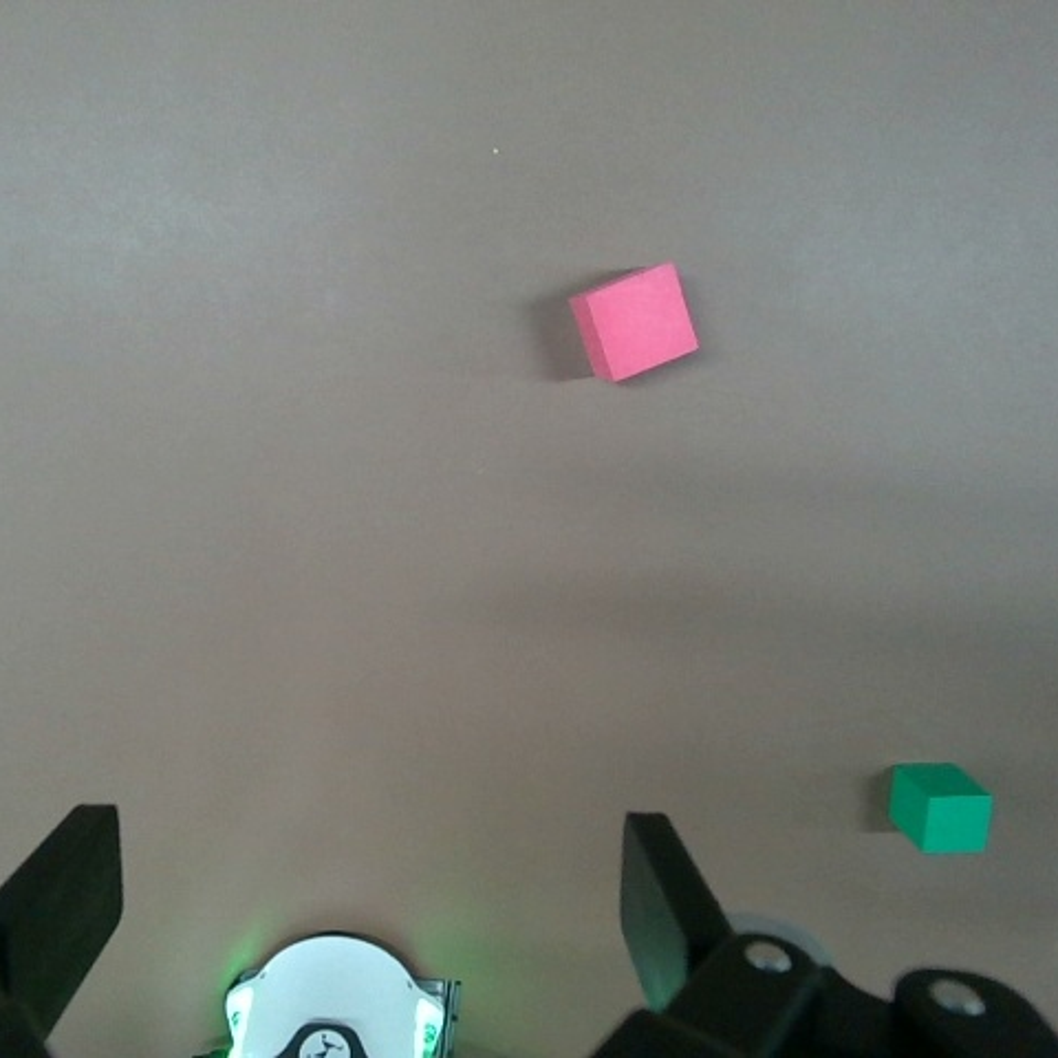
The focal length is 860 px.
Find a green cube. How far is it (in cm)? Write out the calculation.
Position in the image: (940, 805)
Edges: (940, 763), (940, 851)
Apparent size = 851 - 763 = 88 px
Physical size ≈ 6.9 cm
Distance = focal length * physical size / apparent size = 860 * 6.9 / 88 = 67.4 cm
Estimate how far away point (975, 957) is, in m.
0.74
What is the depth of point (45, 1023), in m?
0.13
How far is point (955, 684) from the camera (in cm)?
67.9
